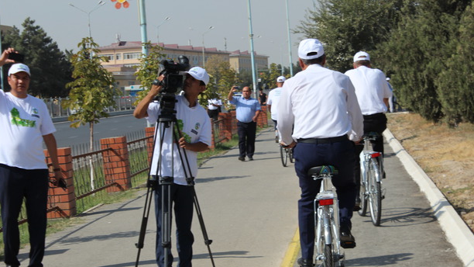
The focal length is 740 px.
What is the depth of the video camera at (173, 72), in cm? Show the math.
Edges: (178, 56), (178, 91)
True size ~ 29.1 cm
Size in pixels = 91 - 56 = 35 px
Depth = focal length * true size / size in pixels = 740 * 29.1 / 35 = 615.3 cm
